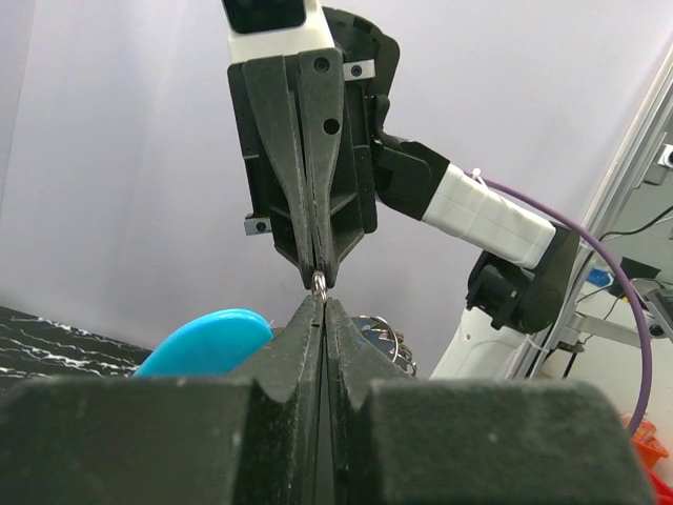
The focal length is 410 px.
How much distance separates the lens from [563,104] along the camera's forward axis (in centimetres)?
70.0

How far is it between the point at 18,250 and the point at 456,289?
841 mm

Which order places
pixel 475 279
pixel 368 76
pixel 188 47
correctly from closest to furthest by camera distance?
pixel 368 76, pixel 475 279, pixel 188 47

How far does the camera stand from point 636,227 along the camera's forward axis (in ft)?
2.434

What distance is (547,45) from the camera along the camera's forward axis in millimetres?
677

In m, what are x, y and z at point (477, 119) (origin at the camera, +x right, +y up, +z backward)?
(0.258, 0.236, -0.708)

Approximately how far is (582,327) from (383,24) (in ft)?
2.186

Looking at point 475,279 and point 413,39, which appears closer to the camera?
point 475,279

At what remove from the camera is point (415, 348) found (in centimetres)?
81.9

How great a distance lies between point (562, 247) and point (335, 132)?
346 mm

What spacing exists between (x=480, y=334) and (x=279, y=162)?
387mm

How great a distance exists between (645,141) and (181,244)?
0.834 meters

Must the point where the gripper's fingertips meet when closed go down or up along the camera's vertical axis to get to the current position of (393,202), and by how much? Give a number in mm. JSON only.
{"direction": "up", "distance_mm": 63}

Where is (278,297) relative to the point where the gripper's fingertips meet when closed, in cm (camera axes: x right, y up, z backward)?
(-9.4, -6.0, -63.2)

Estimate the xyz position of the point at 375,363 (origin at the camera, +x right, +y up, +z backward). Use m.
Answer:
(0.010, -0.022, -0.085)

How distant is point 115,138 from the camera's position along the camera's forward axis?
71.6 centimetres

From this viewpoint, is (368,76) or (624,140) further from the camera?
(624,140)

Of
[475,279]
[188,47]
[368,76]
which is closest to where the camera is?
[368,76]

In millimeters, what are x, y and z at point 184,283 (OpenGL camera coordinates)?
(-273, -52, -778)

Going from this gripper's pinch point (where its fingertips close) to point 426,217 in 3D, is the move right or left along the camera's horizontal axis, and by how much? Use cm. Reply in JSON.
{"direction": "right", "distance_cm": 8.8}

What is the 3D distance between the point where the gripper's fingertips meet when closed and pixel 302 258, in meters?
0.030

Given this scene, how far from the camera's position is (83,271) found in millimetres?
782

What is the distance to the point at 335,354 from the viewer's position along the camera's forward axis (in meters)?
0.091

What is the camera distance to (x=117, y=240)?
762mm

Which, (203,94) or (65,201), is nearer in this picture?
(203,94)

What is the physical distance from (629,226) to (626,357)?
2.324 m

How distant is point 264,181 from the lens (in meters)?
0.229
